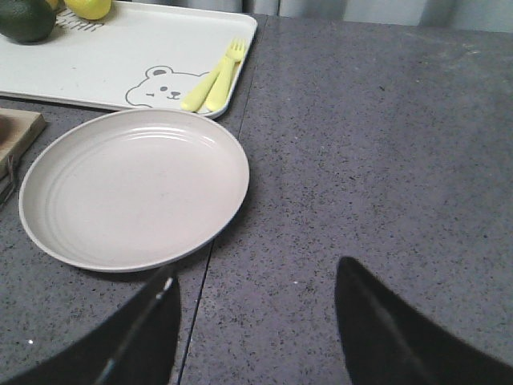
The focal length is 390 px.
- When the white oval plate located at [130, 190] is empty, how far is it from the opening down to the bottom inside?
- 1 inch
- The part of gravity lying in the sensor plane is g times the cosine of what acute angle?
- 47 deg
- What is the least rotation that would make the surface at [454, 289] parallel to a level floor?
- 0 deg
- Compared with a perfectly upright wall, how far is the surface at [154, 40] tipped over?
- 90 deg
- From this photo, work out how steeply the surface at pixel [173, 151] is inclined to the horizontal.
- 3 deg
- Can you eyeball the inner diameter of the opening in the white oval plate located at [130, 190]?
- 8 inches
